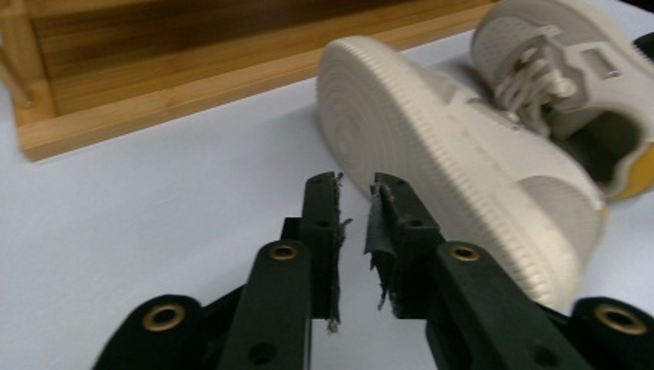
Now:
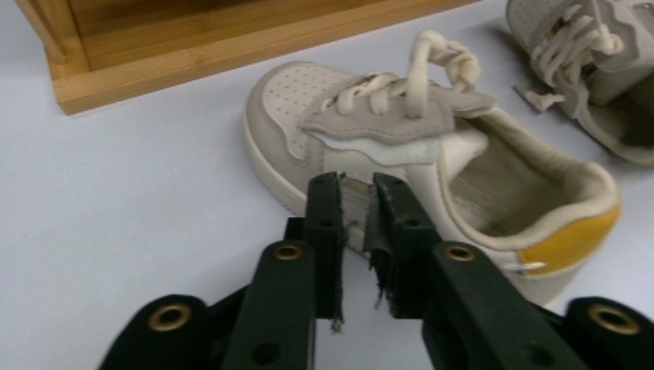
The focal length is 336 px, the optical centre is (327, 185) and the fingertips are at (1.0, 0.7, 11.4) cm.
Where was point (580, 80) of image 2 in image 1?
[540, 118]
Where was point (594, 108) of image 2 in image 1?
[556, 142]
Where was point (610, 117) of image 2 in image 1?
[571, 150]
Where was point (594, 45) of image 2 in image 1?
[549, 88]
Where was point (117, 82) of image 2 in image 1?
[85, 127]
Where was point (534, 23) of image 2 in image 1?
[496, 63]
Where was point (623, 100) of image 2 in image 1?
[583, 135]
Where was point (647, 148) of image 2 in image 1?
[605, 183]
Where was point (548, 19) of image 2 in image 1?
[508, 59]
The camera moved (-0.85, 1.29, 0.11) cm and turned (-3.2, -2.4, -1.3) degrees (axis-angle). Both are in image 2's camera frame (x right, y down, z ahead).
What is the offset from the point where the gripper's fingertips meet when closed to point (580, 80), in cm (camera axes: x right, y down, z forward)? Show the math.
In image 1: (540, 118)
Lens distortion: small
With the camera's turn undone = (540, 118) rotated by (3.2, 2.4, 1.3) degrees = (565, 101)
Shift in y = 101 - 80 = 21 px
Pixels from centre = 101 - 185 = -84 px
Depth = (focal length * move down - pixels from centre * move ahead) / shift = (336 * 1.29 - (-84) * 0.11) / 21 = (433.44 - (-9.24)) / 21 = 442.68 / 21 = 21.1 cm
Right of the camera ~ 16.1 cm
Down from the camera ~ -6.6 cm
Offset = (right, down, depth) - fingertips = (16.1, -6.6, 21.1) - (1.0, 0.7, 11.4) = (15.1, -7.3, 9.7) cm
Would the fingertips close on that exact spot? no
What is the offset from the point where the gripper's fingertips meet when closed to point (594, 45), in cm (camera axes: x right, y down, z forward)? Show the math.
In image 1: (549, 88)
Lens distortion: small
With the camera's turn undone = (549, 88) rotated by (3.2, 2.4, 1.3) degrees = (577, 70)
Shift in y = 70 - 45 = 25 px
Pixels from centre = 70 - 185 = -115 px
Depth = (focal length * move down - pixels from centre * move ahead) / shift = (336 * 1.29 - (-115) * 0.11) / 25 = (433.44 - (-12.65)) / 25 = 446.09 / 25 = 17.8 cm
Right of the camera ~ 14.3 cm
Down from the camera ~ -7.5 cm
Offset = (right, down, depth) - fingertips = (14.3, -7.5, 17.8) - (1.0, 0.7, 11.4) = (13.3, -8.2, 6.4) cm
Would the fingertips close on that exact spot? no
